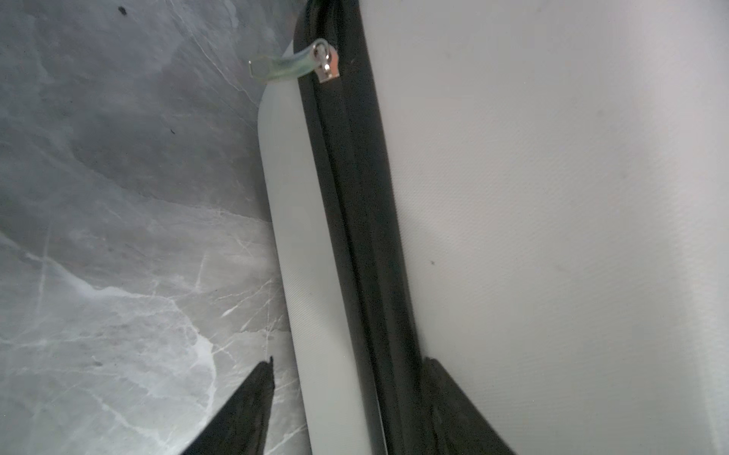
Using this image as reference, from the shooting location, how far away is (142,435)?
0.144 m

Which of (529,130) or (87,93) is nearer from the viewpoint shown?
(529,130)

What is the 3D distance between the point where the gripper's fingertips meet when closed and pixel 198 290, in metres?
0.125

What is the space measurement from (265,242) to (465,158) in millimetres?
162

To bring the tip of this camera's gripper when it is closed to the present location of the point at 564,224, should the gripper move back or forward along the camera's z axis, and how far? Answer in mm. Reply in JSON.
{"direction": "back", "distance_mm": 30}

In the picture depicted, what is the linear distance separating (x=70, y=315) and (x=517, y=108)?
0.210 metres

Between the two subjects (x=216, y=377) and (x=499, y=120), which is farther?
(x=216, y=377)

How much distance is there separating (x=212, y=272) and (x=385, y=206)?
0.453ft

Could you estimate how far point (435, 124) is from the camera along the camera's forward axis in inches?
3.13

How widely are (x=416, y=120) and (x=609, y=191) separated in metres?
0.052

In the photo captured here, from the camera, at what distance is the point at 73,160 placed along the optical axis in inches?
5.33

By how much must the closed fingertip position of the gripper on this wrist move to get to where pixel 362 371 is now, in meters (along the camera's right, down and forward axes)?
(0.006, 0.011, 0.024)

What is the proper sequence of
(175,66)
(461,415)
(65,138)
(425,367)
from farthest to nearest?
1. (175,66)
2. (65,138)
3. (425,367)
4. (461,415)

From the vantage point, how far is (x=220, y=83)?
0.615 feet

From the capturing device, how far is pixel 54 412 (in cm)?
12.4

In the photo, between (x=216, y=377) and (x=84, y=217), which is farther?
(x=216, y=377)

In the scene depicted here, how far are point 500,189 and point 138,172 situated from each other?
18.9 centimetres

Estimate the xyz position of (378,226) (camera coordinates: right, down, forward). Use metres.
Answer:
(0.011, -0.001, 0.098)

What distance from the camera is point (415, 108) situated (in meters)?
0.083

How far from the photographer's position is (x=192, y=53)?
0.177 m

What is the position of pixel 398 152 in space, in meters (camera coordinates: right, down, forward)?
(0.017, -0.026, 0.090)

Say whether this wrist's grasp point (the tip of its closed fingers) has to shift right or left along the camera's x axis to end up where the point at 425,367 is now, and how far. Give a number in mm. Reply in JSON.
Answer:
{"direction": "right", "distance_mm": 27}

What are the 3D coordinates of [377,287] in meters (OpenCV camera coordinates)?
(0.011, 0.022, 0.104)

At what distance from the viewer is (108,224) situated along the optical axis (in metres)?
0.142

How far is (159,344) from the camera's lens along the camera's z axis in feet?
0.502

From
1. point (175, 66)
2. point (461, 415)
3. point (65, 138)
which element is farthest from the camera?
point (175, 66)

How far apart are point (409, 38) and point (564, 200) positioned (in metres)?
0.063
